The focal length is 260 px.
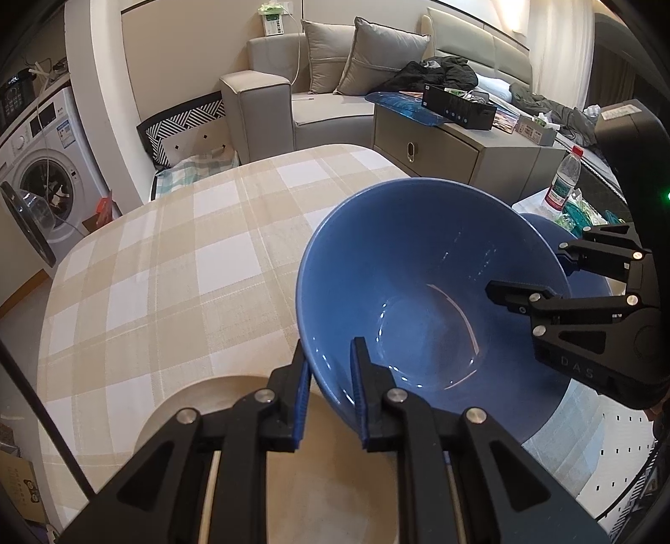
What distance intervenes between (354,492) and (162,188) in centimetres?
144.6

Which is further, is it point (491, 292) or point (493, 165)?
point (493, 165)

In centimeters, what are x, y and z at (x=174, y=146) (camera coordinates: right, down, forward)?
(-97.4, -77.2, 121.4)

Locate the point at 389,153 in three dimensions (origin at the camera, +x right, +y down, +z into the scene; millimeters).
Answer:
(176, -386, 765)

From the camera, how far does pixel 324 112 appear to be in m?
0.911

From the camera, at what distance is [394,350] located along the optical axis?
18.5 cm

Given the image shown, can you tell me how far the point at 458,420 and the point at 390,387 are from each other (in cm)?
2.7

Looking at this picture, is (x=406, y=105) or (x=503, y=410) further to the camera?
(x=406, y=105)

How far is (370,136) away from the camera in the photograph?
98.4 centimetres

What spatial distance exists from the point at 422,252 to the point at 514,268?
0.076 meters

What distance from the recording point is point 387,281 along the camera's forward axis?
0.193m

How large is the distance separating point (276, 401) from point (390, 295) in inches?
5.40

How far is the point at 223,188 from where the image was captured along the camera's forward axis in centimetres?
38.8

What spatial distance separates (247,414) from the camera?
0.067 metres

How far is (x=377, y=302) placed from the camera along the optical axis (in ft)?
0.623

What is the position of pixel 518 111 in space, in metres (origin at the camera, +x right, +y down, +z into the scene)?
(1.118, -0.987, 1.049)

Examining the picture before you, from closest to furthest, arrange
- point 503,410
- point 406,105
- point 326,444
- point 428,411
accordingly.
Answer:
point 428,411 → point 503,410 → point 326,444 → point 406,105

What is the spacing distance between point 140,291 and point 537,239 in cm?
40.8

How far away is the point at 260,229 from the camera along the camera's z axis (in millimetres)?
322

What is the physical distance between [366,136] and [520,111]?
1135 millimetres

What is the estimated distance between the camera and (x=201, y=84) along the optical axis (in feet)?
3.417

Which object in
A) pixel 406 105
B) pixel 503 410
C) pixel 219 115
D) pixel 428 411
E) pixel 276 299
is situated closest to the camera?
pixel 428 411

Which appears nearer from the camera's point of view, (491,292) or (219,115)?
(491,292)
